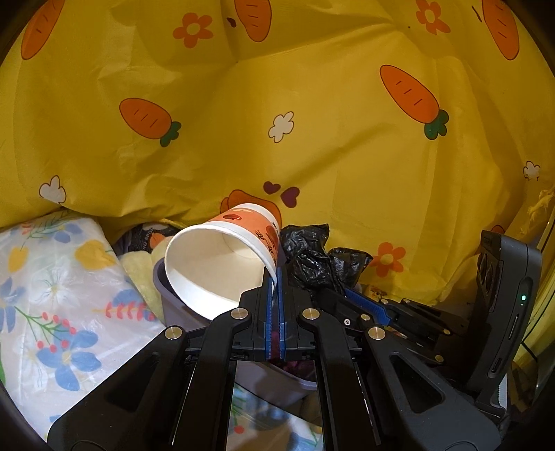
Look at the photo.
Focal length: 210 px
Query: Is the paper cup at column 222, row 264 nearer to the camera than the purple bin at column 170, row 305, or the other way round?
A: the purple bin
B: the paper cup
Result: B
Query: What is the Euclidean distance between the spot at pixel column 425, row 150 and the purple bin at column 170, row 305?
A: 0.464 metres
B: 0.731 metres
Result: A
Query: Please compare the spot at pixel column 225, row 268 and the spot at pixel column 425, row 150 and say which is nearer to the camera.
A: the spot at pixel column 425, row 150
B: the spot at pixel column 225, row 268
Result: B
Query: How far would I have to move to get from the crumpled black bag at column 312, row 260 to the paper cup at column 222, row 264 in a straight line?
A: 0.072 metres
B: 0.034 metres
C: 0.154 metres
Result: A
